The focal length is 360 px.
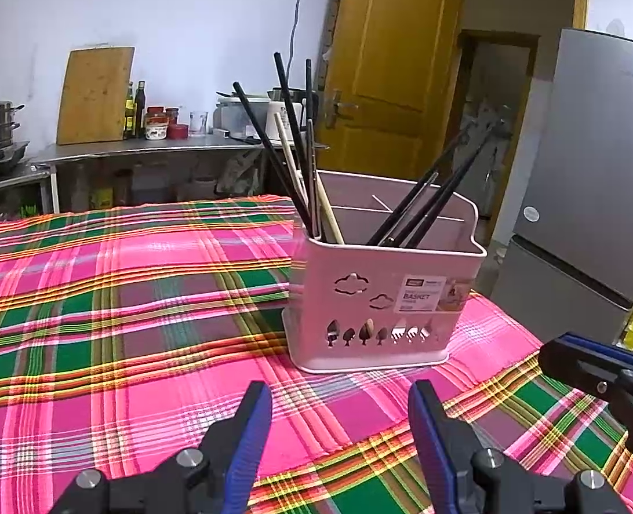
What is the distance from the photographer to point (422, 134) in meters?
1.927

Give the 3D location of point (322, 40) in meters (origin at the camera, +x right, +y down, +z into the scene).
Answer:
(0.016, -1.199, 1.713)

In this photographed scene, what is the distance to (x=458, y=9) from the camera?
63.46 inches

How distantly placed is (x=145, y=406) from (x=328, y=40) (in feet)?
6.535

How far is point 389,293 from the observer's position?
0.849ft

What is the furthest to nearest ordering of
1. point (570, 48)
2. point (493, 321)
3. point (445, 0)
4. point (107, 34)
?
point (445, 0) > point (107, 34) > point (570, 48) > point (493, 321)

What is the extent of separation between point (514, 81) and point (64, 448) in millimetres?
3771

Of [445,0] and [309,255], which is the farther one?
[445,0]

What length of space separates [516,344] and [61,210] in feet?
5.124

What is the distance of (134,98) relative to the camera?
4.389 ft

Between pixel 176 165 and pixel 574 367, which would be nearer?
pixel 574 367

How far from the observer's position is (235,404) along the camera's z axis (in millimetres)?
228

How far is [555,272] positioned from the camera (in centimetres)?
94.0

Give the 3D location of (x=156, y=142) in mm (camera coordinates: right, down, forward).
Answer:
(-632, -463, 1264)

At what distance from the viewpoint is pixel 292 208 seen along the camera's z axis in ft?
2.221

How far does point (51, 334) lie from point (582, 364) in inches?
15.13

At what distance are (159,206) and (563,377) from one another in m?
0.624

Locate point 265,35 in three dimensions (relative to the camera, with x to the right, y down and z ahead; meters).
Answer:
(-0.271, -1.128, 1.548)

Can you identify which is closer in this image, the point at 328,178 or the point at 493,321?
the point at 328,178

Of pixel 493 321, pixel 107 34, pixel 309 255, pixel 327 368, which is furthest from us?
pixel 107 34

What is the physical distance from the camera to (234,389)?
0.241 m

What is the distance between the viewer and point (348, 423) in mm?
225

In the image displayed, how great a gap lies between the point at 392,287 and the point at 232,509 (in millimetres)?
212
